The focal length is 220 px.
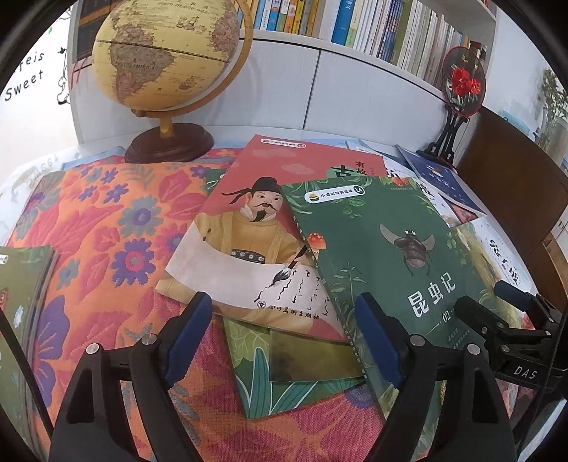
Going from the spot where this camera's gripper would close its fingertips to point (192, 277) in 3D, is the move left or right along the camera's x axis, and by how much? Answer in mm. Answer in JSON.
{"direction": "left", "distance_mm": 56}

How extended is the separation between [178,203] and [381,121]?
446 mm

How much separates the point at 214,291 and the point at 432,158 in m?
0.593

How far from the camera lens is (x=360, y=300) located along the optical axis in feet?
0.333

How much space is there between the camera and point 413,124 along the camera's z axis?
0.405 metres

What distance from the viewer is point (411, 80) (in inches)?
12.54

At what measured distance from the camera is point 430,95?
342 millimetres

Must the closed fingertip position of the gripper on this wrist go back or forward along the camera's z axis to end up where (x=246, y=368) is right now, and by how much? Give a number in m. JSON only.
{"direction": "back", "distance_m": 0.029}

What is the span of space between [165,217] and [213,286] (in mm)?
88

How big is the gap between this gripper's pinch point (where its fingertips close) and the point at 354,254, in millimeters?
54

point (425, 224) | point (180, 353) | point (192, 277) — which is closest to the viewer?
point (180, 353)

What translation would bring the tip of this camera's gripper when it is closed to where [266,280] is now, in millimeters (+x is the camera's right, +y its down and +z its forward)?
(-9, -8, 2)

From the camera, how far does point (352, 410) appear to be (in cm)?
9.2

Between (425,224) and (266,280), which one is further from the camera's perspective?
(425,224)

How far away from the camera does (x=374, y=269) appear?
5.24 inches

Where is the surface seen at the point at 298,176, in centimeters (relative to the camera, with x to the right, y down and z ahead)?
(1.6, -5.8, 20.7)

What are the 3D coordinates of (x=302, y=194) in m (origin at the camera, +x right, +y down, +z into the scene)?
(0.016, -0.033, 0.166)

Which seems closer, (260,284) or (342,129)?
(260,284)

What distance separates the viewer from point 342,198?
0.552ft

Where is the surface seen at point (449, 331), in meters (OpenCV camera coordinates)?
(0.122, 0.069, 0.113)

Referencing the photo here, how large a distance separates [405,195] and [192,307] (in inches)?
8.32

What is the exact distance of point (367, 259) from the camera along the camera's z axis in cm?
13.7

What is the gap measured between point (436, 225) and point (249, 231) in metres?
0.182

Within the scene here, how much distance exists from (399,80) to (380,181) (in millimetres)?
340

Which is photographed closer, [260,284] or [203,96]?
[260,284]

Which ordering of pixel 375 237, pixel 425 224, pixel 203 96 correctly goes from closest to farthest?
pixel 375 237 < pixel 425 224 < pixel 203 96

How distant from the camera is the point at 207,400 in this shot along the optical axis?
8.7 centimetres
